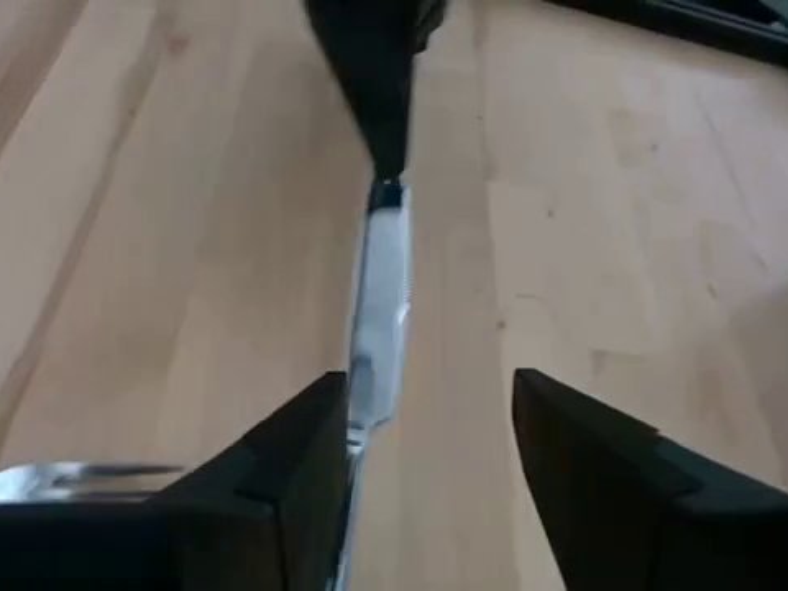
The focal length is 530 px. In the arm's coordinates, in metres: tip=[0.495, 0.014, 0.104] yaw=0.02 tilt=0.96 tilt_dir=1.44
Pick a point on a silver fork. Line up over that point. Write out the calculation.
Silver fork: pixel (58, 481)
Spot straight below the gripper: (351, 501)
Error right in the picture ≈ -0.099 m
Error up in the picture ≈ 0.000 m
Picture right, in the arm's axes = (cos(yaw), sin(yaw)) = (cos(0.02), sin(0.02)) = (1.000, 0.020)
Picture up, in the arm's axes = (-sin(yaw), cos(yaw)) = (-0.020, 1.000)
Move = error right * picture right + error up * picture up = -0.099 * (1.000, 0.020) + 0.000 * (-0.020, 1.000) = (-0.099, -0.002) m
Target = tip + move = (0.495, 0.014) + (-0.099, -0.002) = (0.396, 0.012) m
Distance to move = sqrt((-0.099)^2 + (-0.002)^2) = 0.099 m
Lined up before moving (within 0.02 m)? 0.099 >= 0.02, so no
